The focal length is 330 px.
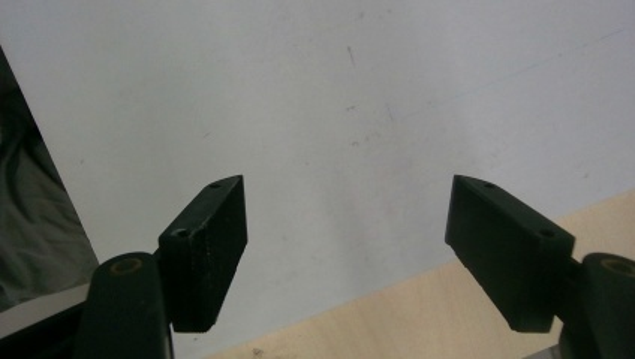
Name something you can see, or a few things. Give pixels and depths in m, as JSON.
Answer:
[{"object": "white sheet", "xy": [337, 90], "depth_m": 0.247}]

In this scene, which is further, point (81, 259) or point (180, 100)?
point (81, 259)

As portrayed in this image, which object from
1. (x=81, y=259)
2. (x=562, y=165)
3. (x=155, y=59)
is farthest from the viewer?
(x=81, y=259)

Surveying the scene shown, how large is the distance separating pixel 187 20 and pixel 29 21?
11.2 cm

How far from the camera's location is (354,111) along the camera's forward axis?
0.249m

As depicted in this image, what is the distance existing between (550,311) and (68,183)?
29.3 centimetres

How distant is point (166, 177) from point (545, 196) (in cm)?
29.9

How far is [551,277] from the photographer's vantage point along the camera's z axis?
0.069 m

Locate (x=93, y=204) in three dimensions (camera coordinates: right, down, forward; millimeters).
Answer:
(-168, 19, 243)

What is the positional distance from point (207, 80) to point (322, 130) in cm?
9.4

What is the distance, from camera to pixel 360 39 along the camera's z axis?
0.806ft

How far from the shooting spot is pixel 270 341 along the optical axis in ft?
0.848

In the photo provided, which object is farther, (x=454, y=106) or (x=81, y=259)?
(x=81, y=259)

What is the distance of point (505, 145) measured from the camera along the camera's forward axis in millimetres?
257

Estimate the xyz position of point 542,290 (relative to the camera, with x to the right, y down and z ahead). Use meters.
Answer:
(0.049, 0.024, 0.070)

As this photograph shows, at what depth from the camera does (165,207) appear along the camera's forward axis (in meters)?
0.246

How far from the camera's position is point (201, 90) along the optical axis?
0.793 feet

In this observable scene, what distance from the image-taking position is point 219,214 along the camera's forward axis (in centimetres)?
8.2
